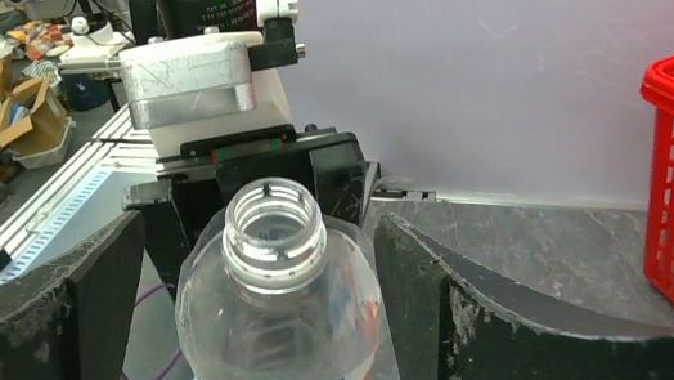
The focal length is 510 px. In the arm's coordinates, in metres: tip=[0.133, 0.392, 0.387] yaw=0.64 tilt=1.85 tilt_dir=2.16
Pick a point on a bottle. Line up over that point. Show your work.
Bottle: pixel (277, 294)
Where the gripper would land: (260, 232)
Error right in the image ≈ 0.002 m
Error up in the image ≈ -0.014 m
Image right, in the arm's axes = (cos(yaw), sin(yaw)) = (cos(0.64), sin(0.64)) = (0.802, 0.597)
Image up, in the arm's axes = (-sin(yaw), cos(yaw)) = (-0.597, 0.802)
Move = error right × image right + error up × image up = 0.002 × (0.802, 0.597) + (-0.014) × (-0.597, 0.802) = (0.010, -0.010) m
New position = tip + move = (0.133, 0.392) + (0.010, -0.010) = (0.143, 0.382) m
Distance to move = √(0.010² + (-0.010)²) = 0.014 m
Already lined up (within 0.02 m)? 0.014 < 0.02, so yes
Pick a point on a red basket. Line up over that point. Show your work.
Red basket: pixel (660, 84)
Where the gripper would land: (260, 232)
Error right in the image ≈ 0.300 m
Error up in the image ≈ 0.247 m
Image right, in the arm's axes = (cos(yaw), sin(yaw)) = (cos(0.64), sin(0.64)) = (0.802, 0.597)
Image up, in the arm's axes = (-sin(yaw), cos(yaw)) = (-0.597, 0.802)
Move = error right × image right + error up × image up = 0.300 × (0.802, 0.597) + 0.247 × (-0.597, 0.802) = (0.093, 0.377) m
New position = tip + move = (0.133, 0.392) + (0.093, 0.377) = (0.226, 0.769) m
Distance to move = √(0.093² + 0.377²) = 0.388 m
Already lined up (within 0.02 m)? 0.388 ≥ 0.02, so no
